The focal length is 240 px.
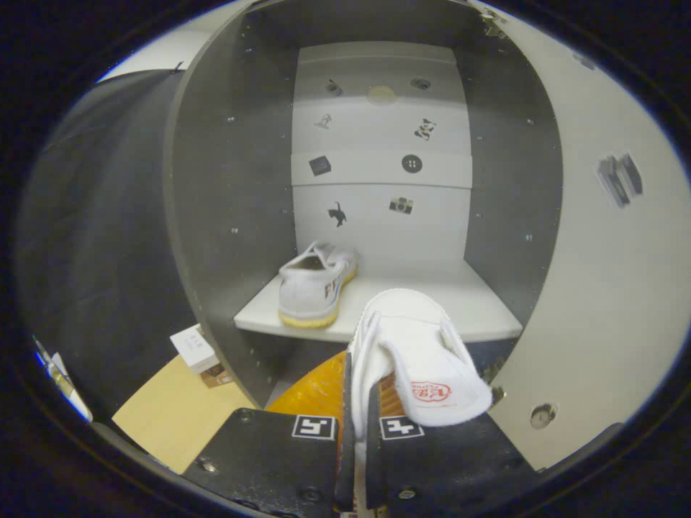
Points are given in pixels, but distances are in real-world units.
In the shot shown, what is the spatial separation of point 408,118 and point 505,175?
0.233 m

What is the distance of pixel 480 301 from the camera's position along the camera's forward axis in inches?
10.96

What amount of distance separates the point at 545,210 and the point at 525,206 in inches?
1.67

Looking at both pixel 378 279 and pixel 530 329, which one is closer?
pixel 530 329

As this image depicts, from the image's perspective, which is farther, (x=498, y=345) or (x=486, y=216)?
(x=486, y=216)

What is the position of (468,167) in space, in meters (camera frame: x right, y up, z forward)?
(0.233, 0.203, 0.376)

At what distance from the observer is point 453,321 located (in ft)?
0.794

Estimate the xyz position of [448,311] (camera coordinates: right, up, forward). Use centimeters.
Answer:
(12.7, -7.3, 26.5)

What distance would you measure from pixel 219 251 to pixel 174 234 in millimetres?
70

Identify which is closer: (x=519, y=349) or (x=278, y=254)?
(x=519, y=349)

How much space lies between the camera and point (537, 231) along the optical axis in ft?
0.640

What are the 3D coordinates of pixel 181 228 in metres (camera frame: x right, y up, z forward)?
(-0.155, 0.035, 0.182)

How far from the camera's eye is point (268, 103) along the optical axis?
0.979 ft

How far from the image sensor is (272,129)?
33.0cm

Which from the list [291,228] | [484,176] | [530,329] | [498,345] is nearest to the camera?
[530,329]

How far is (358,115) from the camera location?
14.91 inches

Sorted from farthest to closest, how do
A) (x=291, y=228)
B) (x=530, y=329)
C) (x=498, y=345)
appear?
1. (x=291, y=228)
2. (x=498, y=345)
3. (x=530, y=329)

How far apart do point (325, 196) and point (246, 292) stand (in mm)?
258

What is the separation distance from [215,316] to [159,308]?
762 millimetres

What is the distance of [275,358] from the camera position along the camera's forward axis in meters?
0.370

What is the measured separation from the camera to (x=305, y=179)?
0.434 meters

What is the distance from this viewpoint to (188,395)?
406 millimetres

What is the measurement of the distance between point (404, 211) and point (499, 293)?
243 mm
